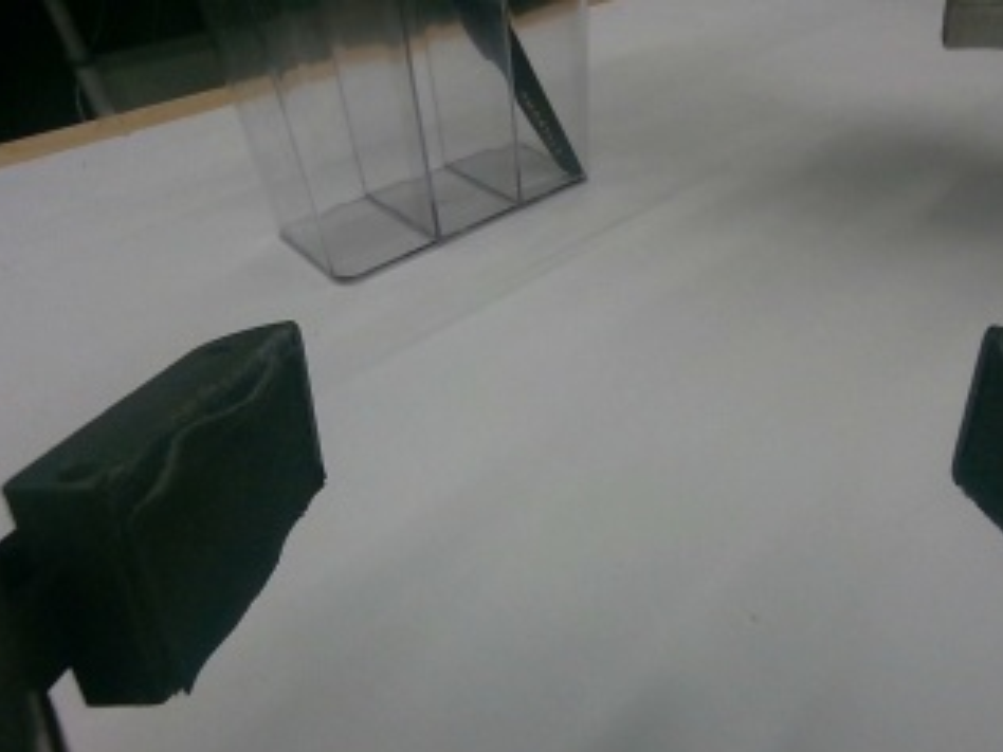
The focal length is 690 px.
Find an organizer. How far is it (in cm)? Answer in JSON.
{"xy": [411, 99], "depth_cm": 23.4}
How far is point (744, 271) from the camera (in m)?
0.264
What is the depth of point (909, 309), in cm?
24.5
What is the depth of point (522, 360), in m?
0.226
